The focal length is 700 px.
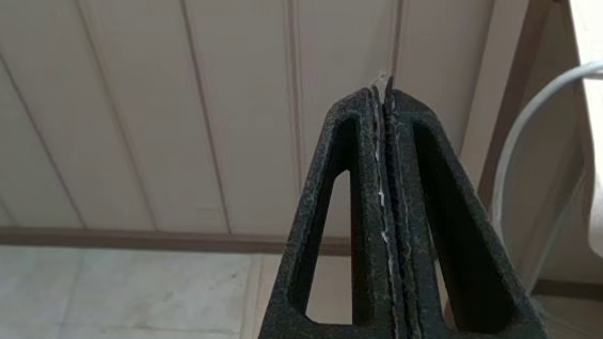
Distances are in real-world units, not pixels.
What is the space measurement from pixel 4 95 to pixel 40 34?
0.400ft

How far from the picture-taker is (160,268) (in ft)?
3.467

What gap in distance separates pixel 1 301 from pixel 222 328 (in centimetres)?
33.8

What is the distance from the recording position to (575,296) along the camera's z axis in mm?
1024

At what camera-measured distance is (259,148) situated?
887mm

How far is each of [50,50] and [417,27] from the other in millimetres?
407

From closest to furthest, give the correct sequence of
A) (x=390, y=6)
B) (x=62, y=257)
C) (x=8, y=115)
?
1. (x=390, y=6)
2. (x=8, y=115)
3. (x=62, y=257)

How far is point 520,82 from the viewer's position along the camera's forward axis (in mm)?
527

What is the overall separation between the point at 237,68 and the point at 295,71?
0.066 metres

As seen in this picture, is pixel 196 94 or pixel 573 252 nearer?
pixel 196 94

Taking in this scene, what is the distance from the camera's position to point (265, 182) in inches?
37.15

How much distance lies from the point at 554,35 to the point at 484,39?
9.95 inches

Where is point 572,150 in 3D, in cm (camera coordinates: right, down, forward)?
(17.2, -1.2, 42.9)

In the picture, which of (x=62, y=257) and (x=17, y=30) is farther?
(x=62, y=257)

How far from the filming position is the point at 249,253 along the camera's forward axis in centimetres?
107.3

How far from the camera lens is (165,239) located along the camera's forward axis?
3.487 feet

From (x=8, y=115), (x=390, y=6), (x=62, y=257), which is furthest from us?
(x=62, y=257)

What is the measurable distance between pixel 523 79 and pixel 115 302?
28.42 inches

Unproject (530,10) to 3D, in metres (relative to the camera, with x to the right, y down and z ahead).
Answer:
(0.161, -0.112, 0.472)

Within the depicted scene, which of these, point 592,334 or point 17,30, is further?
point 592,334

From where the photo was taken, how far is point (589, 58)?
0.398 metres

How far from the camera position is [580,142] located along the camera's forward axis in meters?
0.416

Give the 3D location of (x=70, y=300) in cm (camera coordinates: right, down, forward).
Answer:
(-34.2, 19.3, 103.2)
